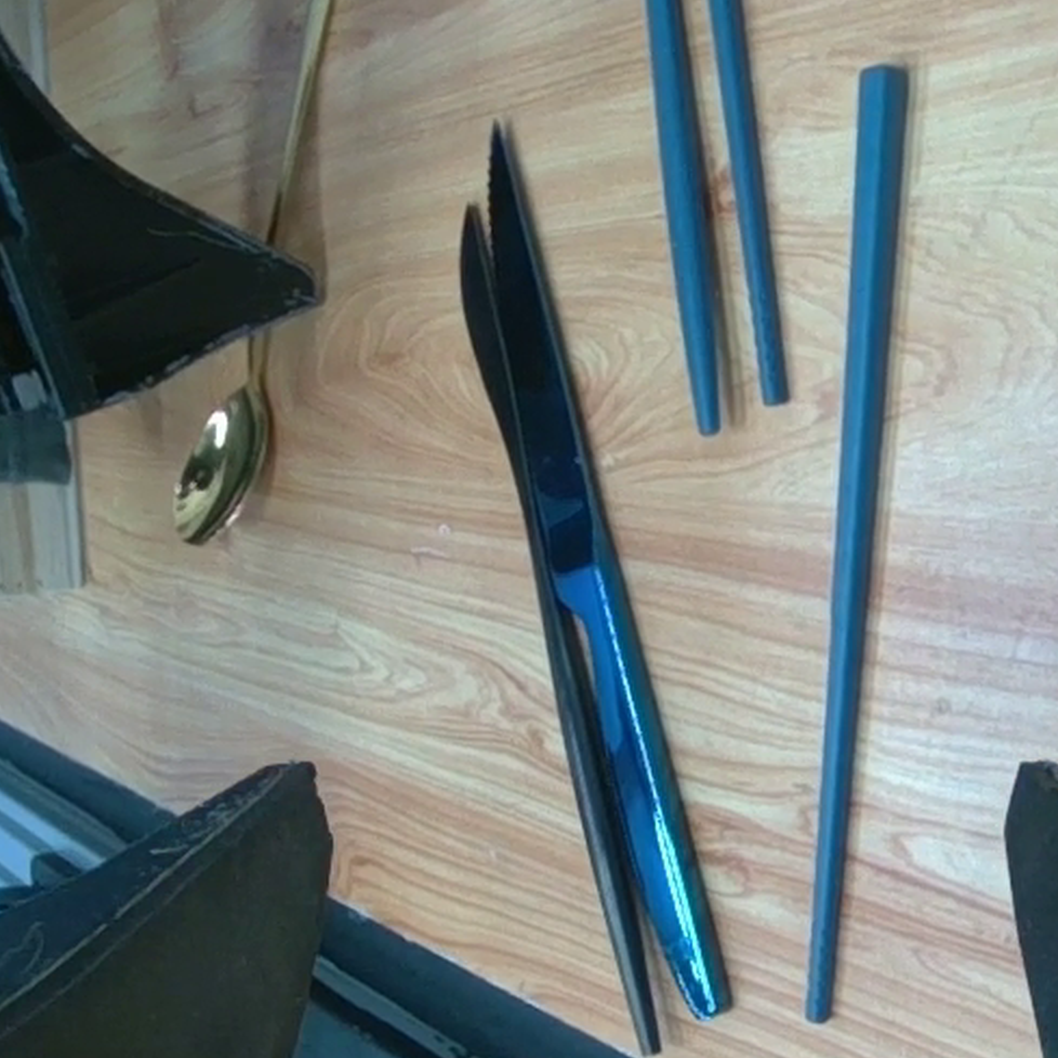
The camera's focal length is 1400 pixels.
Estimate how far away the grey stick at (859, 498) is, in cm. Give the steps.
Actual size ≈ 18.7 cm
Endpoints: (829, 1018), (885, 66)
Apparent size = √((885 - 829)² + (1018 - 66)²) = 954 px
Distance from the camera = focal length × actual size / apparent size = 1400 × 18.7 / 954 = 27.4 cm
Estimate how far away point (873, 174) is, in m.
0.254
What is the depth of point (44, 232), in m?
0.345
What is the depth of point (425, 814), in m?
0.405
